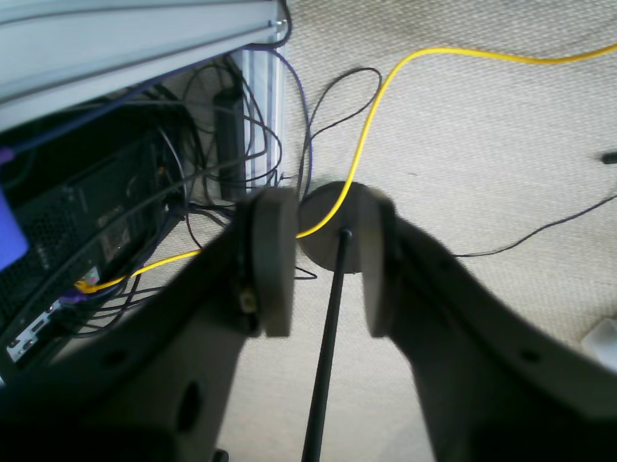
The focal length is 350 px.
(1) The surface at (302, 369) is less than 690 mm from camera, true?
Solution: No.
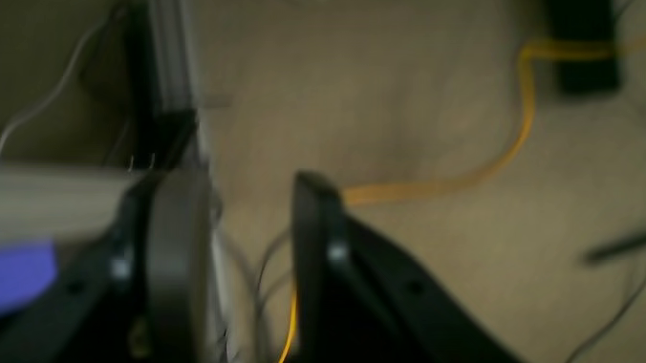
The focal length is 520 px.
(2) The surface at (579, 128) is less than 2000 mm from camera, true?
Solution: Yes.
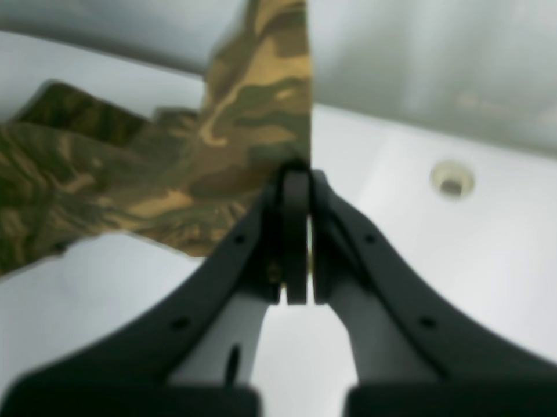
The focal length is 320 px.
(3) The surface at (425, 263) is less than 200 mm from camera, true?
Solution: No.
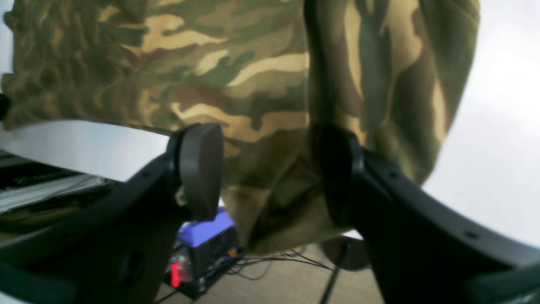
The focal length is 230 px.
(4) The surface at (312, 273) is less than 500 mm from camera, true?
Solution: No.
